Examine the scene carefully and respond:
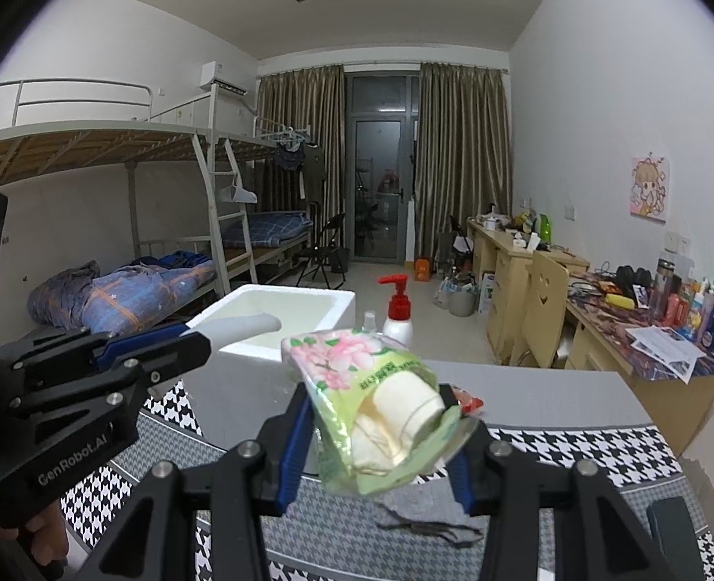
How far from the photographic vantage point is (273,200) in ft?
13.043

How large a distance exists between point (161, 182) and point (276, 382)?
9.902ft

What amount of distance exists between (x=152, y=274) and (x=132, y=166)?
1462 mm

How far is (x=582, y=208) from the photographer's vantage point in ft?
5.246

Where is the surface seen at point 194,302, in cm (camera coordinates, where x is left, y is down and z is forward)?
(141.1, 8.2, 237.2)

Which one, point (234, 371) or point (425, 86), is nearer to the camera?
point (234, 371)

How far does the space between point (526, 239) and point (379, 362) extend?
2128mm

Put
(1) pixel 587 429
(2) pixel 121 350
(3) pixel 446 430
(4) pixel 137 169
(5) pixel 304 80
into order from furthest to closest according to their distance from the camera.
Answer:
(5) pixel 304 80 > (4) pixel 137 169 > (1) pixel 587 429 > (2) pixel 121 350 > (3) pixel 446 430

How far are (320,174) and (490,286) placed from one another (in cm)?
242.7

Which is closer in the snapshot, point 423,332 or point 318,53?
point 423,332

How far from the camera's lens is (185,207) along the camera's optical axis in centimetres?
276.2

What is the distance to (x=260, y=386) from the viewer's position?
26.6 centimetres

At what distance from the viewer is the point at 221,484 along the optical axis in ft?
0.195

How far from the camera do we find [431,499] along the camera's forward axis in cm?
24.4

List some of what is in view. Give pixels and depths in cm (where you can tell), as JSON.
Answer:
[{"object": "grey cloth", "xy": [423, 519], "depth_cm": 21.6}, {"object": "bottle", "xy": [246, 326], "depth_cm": 16.8}, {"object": "foam box", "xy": [318, 304], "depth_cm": 40.8}, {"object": "dark phone", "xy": [671, 531]}]

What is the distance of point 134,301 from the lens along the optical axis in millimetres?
1136

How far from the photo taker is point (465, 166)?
11.043 feet

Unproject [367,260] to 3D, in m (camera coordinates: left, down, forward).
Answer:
(-0.146, -0.420, 4.217)
